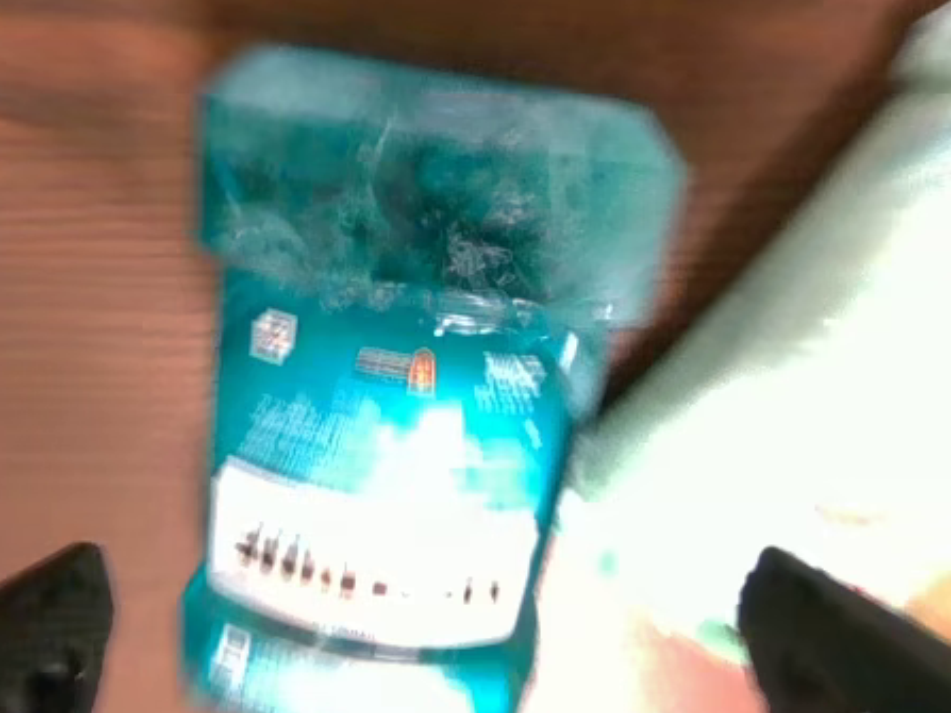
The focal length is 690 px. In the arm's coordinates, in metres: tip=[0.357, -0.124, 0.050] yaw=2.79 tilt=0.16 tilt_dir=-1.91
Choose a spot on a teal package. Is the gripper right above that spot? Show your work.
Teal package: at (394, 403)
Spot straight below the gripper: (415, 500)
Offset right in the picture ~ -0.003 m
Offset up in the picture ~ 0.017 m
Picture right, in the arm's axes = (cos(yaw), sin(yaw)) = (cos(2.79), sin(2.79)) = (-0.939, 0.344)
Picture up, in the arm's axes = (-sin(yaw), cos(yaw)) = (-0.344, -0.939)
Move = offset right * picture right + offset up * picture up = -0.003 * (-0.939, 0.344) + 0.017 * (-0.344, -0.939) = (-0.003, -0.017) m
Goal = tip + move = (0.357, -0.124) + (-0.003, -0.017) = (0.354, -0.141) m
Length of the move = sqrt((-0.003)**2 + (-0.017)**2) = 0.017 m
Lined up (within 0.02 m)? 0.017 < 0.02, so yes
